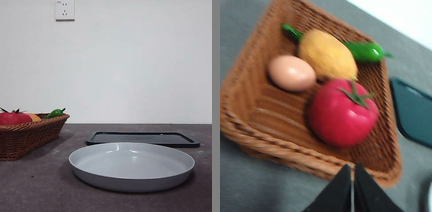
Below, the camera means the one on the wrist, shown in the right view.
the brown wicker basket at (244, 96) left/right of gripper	left
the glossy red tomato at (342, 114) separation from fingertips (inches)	6.1
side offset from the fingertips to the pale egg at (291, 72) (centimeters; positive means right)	-7.5
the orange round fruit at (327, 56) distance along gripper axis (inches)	9.9
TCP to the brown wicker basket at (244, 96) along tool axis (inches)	5.7
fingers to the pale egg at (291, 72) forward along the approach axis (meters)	0.209
